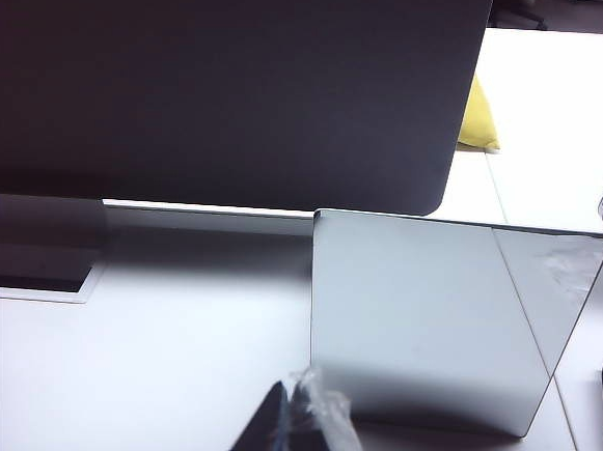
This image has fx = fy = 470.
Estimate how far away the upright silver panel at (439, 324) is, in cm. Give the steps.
True span ≈ 19.0 cm
Opposite edges: (312, 313), (570, 337)
Span in pixels = √((570 − 312)² + (337 − 313)²) = 259 px
Depth = focal length × true span ÷ span in pixels = 470 × 19.0 ÷ 259 = 34.5 cm
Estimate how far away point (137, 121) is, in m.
0.544
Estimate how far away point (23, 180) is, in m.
0.628
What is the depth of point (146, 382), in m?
0.464
